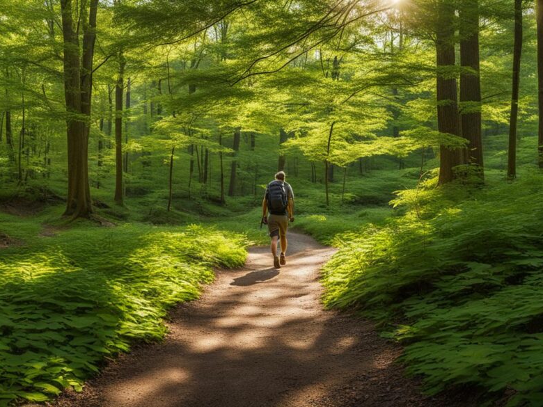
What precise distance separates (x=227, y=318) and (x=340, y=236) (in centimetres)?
839

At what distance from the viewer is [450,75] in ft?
27.7

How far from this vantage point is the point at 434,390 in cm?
273

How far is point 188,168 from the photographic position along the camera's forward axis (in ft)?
113

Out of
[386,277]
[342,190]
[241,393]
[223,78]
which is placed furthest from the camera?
[342,190]

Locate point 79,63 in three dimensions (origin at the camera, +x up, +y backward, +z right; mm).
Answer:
(4859, -14024, -6684)

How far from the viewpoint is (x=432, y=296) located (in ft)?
14.6

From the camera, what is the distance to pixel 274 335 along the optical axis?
483cm

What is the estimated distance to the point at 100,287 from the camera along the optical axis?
5.13 metres

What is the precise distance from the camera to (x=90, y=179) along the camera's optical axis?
85.7 feet

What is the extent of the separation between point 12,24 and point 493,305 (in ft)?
60.1

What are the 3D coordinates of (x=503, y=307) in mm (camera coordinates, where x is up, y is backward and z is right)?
(-751, -3112, 1663)

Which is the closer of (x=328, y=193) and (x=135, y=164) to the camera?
(x=328, y=193)

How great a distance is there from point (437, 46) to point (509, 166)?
386 centimetres

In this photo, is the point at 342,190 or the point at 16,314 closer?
the point at 16,314

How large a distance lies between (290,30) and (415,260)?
3860 mm

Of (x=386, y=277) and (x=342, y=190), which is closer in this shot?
(x=386, y=277)

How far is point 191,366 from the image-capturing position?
3996mm

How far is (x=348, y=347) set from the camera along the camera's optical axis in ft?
14.0

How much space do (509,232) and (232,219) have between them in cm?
1914

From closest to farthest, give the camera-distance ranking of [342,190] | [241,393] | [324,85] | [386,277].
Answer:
[241,393] → [386,277] → [324,85] → [342,190]

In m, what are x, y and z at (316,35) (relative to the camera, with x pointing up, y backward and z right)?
(2.78, -6.94, 0.73)

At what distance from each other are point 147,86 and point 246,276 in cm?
3789
